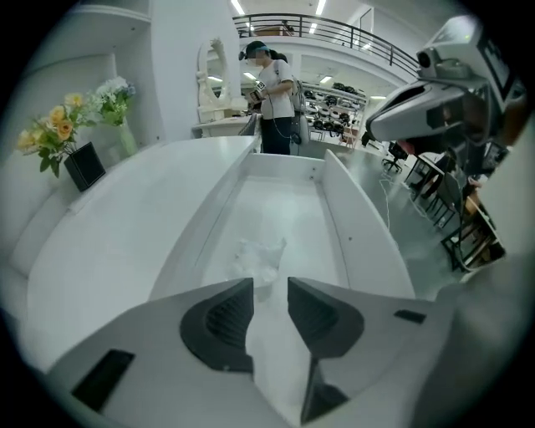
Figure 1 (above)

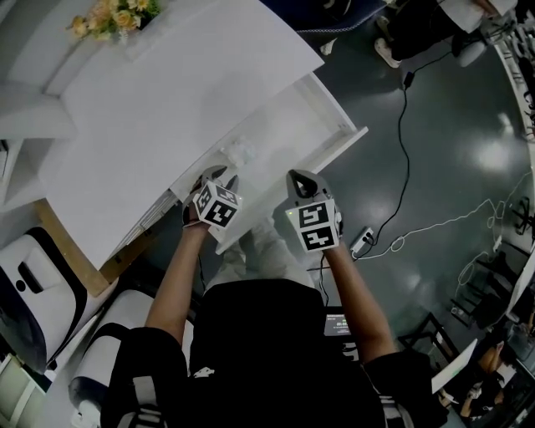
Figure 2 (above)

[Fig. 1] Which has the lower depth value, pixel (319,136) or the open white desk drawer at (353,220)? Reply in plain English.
The open white desk drawer at (353,220), by the look of it.
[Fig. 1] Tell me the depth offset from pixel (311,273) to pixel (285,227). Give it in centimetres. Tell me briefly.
Approximately 7.4 cm.
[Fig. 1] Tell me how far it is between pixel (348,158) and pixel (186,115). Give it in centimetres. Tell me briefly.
Best guess: 315.6 cm.
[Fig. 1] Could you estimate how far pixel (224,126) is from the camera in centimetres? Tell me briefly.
78.8 cm or so.
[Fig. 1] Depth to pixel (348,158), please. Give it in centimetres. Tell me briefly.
Around 252.3 cm.
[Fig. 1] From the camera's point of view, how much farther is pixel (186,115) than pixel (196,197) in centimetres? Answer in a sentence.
My estimate is 52.7 cm.
